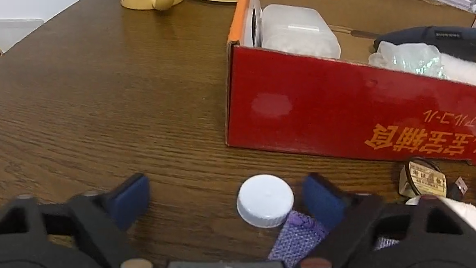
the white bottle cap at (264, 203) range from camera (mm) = 150
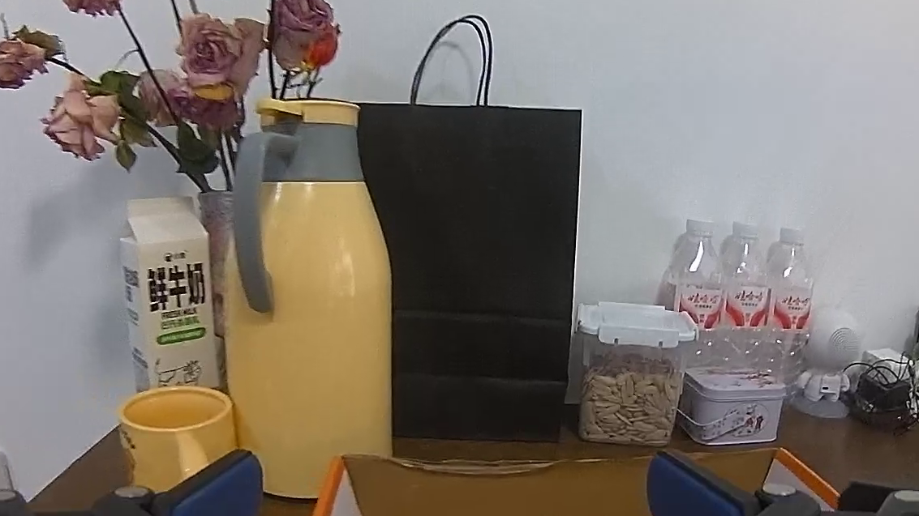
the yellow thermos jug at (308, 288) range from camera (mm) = 435
